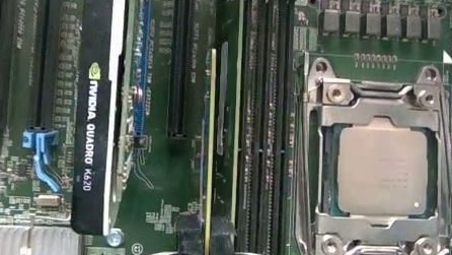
The CPU measures 1.7 inches across.
The black card has a depth from the camera of 4.6 inches.
